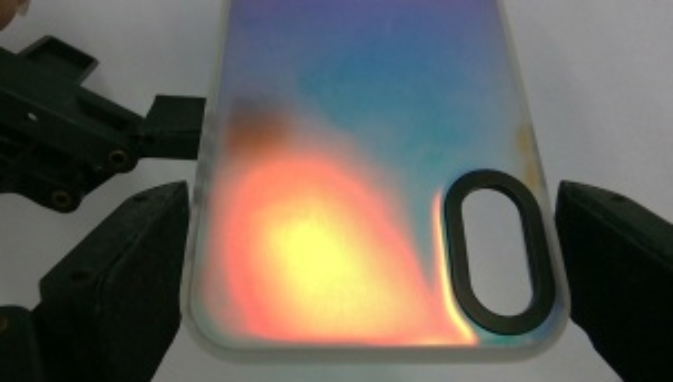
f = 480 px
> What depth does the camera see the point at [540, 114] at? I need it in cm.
approximately 28.1 cm
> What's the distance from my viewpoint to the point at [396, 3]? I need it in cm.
approximately 11.3 cm
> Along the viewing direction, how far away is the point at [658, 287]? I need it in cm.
approximately 7.2 cm
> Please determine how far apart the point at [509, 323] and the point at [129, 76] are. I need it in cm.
approximately 25.2 cm
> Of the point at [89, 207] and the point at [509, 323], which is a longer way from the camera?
the point at [89, 207]
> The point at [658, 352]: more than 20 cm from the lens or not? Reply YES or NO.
NO
